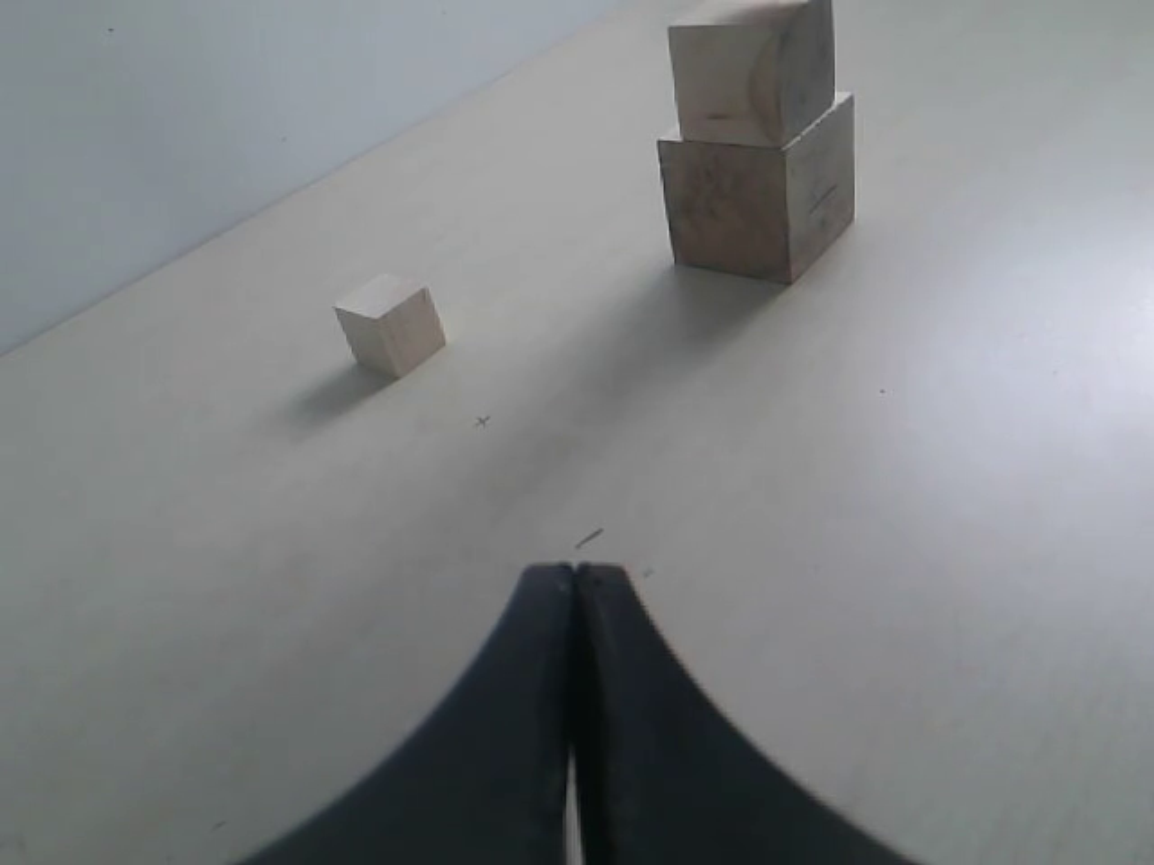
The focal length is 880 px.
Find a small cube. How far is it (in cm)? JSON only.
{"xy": [392, 325], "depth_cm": 46.3}
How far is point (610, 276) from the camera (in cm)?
51.1
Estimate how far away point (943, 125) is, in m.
0.566
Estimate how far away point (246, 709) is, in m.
0.328
